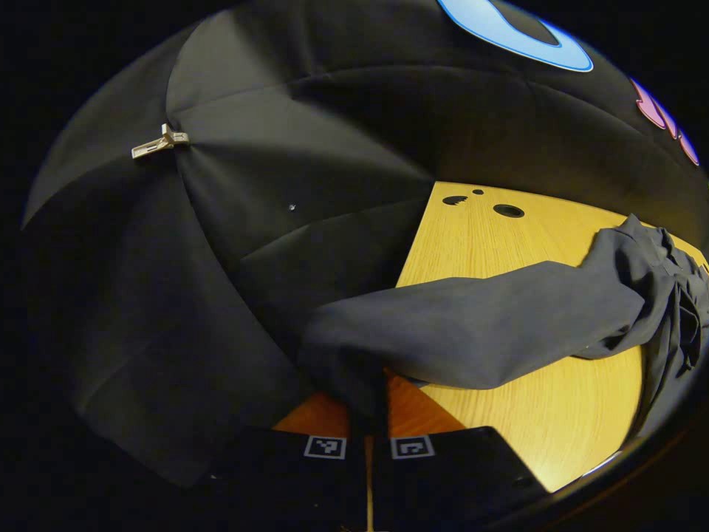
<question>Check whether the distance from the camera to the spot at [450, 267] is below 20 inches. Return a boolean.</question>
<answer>true</answer>
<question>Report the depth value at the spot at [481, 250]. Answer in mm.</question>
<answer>251 millimetres</answer>
